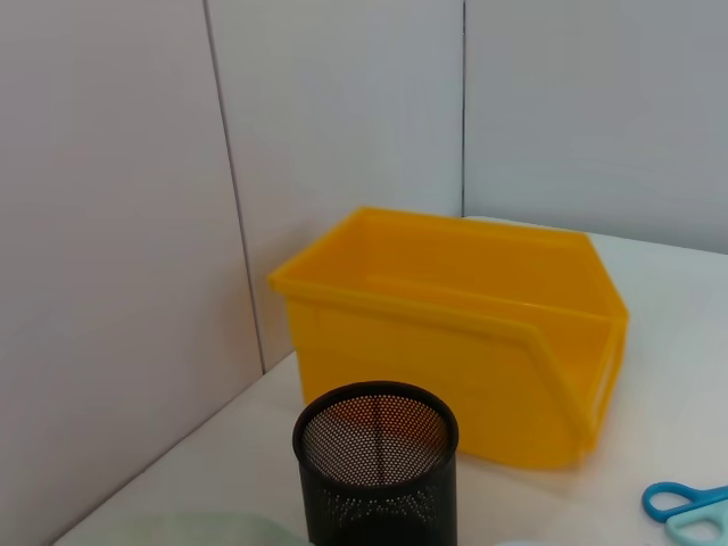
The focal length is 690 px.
Does the spot at pixel [262, 51] appear closer to the camera than the pen holder at [375, 464] in this picture?
no

quick q: the yellow trash can at [455, 330] farther from cam than the spot at pixel [503, 52]?
no

Is the spot at pixel [64, 317] farther from the camera than the spot at pixel [403, 42], or is it the other way around? Tell me briefly.
That would be the spot at pixel [403, 42].

Where along the depth axis is the spot at pixel [709, 352], counting from the camera? Tell me briefly.
558 mm or so.

Quick one: depth of the spot at pixel [254, 231]? Tell me briefly.
That's 527 mm.

Please report the distance between the lens and the spot at pixel [243, 338]. Tell me briefly.
Depth: 541 mm.

what's the real distance the yellow trash can at [455, 330] to the pen holder at [375, 464]
Tell me briefly.
Best guess: 91 mm.

